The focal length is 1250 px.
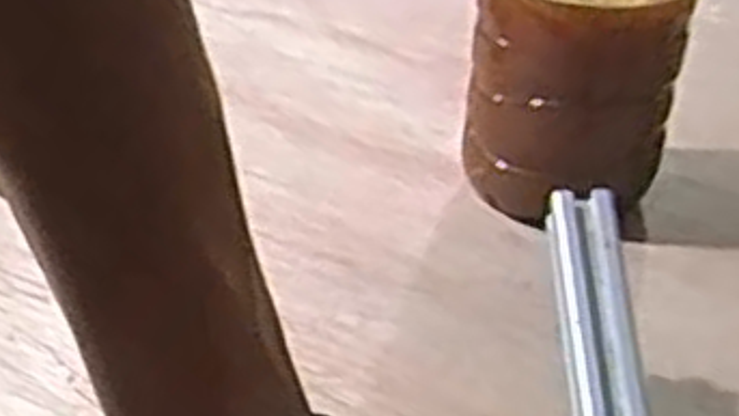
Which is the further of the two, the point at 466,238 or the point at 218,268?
the point at 466,238

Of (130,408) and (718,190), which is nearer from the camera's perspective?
(130,408)

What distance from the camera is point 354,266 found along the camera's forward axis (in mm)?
525

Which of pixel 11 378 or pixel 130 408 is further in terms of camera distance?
pixel 11 378

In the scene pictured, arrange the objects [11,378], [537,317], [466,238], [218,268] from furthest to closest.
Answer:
[466,238] > [537,317] > [11,378] > [218,268]

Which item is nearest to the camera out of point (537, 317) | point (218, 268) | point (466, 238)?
point (218, 268)

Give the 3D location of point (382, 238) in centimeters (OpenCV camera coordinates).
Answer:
(0.5, 1.3, 54.7)

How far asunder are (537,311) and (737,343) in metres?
0.074

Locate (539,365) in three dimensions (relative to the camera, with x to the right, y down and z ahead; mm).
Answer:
(62, 58, 472)

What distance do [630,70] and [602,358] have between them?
16.0 cm

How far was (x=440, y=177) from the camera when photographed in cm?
60.1

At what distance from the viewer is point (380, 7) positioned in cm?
79.1

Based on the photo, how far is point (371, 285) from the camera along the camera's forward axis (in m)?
0.512

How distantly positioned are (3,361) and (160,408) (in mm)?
200

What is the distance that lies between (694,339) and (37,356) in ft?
0.822

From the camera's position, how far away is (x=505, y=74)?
0.537 metres

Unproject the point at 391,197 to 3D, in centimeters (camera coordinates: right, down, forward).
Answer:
(0.9, -0.5, 58.1)

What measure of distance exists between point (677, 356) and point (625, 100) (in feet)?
0.358

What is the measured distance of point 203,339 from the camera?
278 millimetres

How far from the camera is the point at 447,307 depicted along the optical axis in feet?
1.654

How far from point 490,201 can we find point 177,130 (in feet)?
1.026

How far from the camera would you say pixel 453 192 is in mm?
592

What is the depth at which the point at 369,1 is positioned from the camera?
0.809 metres
